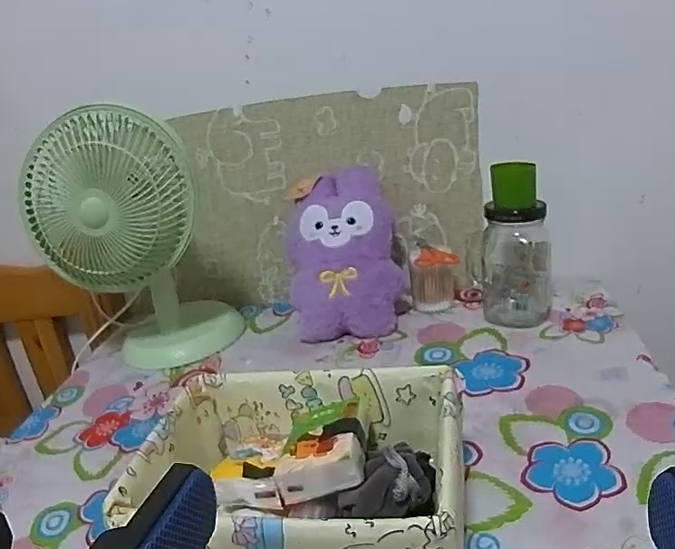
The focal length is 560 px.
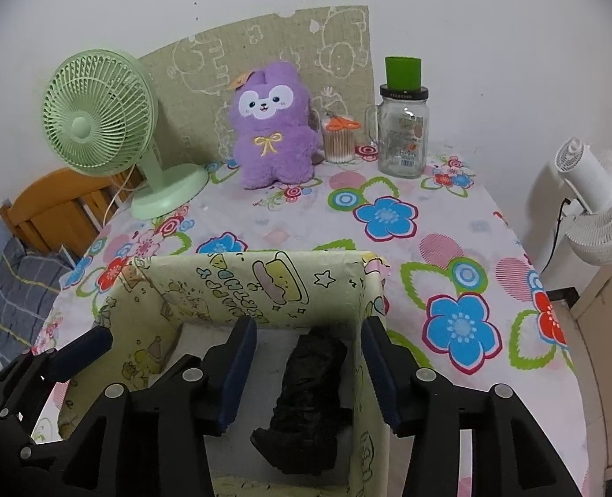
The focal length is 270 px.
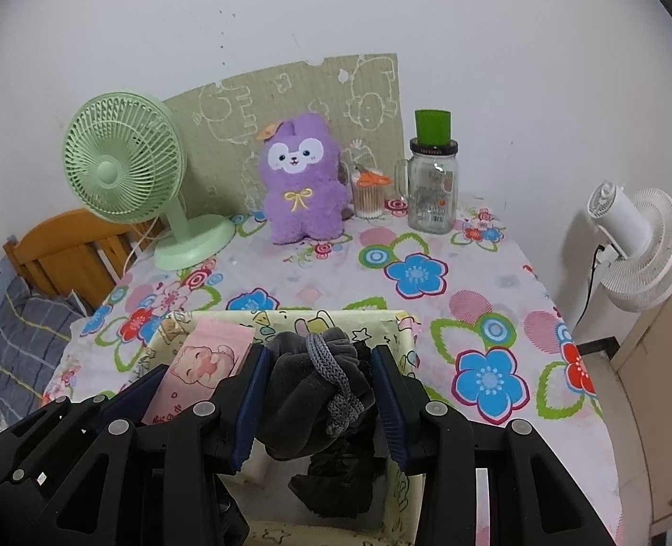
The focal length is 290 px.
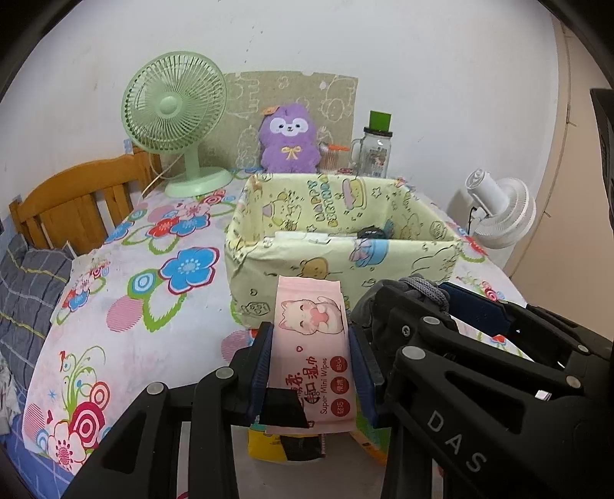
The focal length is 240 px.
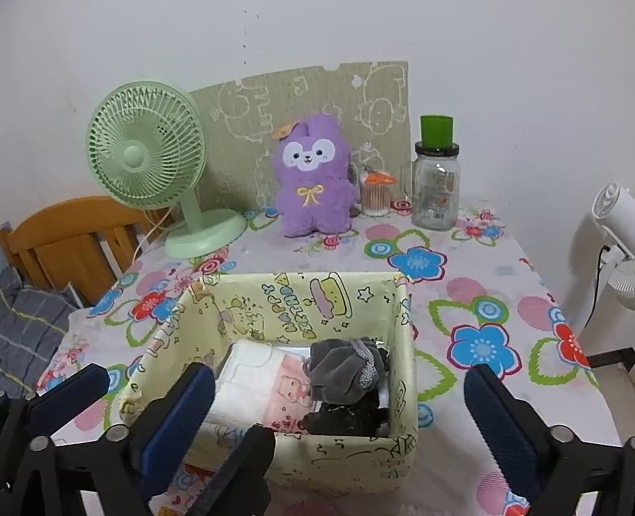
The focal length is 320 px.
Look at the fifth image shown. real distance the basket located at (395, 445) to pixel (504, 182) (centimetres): 62
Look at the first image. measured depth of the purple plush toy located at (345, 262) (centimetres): 65
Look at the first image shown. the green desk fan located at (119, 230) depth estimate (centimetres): 57
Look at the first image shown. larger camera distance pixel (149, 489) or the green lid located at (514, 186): green lid located at (514, 186)
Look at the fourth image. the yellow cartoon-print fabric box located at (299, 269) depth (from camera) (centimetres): 16
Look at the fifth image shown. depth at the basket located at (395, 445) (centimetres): 13
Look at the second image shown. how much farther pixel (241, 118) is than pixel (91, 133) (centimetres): 13
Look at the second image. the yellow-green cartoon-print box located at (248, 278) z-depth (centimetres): 18
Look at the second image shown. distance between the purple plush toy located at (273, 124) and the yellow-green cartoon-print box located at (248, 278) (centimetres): 28
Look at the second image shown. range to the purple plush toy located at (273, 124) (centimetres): 38
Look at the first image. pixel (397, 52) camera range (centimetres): 68
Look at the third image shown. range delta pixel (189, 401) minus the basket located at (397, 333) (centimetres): -7
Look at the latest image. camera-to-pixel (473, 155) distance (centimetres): 55
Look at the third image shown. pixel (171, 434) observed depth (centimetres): 6
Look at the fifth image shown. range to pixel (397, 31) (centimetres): 45
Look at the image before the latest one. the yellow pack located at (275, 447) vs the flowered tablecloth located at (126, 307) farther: flowered tablecloth
